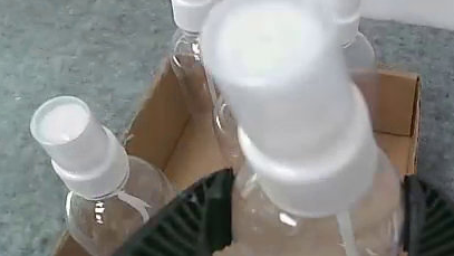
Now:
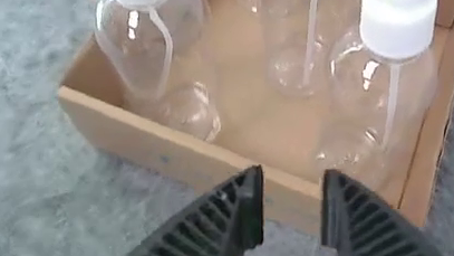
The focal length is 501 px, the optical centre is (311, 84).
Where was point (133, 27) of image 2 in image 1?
[100, 213]
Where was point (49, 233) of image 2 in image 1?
out of view
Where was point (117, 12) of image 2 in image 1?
[84, 204]
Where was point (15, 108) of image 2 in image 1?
out of view
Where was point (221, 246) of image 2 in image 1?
on the gripper
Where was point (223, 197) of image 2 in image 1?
on the gripper
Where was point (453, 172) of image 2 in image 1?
out of view
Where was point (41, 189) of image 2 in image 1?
out of view
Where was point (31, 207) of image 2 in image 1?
out of view
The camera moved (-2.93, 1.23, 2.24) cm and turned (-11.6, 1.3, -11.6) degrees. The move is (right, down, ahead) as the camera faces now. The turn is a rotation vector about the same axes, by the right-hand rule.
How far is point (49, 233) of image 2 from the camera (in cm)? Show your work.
Match in image 1: out of view, so can't triangulate
Depth ≈ 22.6 cm
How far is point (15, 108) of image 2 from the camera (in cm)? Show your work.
Match in image 1: out of view, so can't triangulate
Depth ≈ 25.5 cm
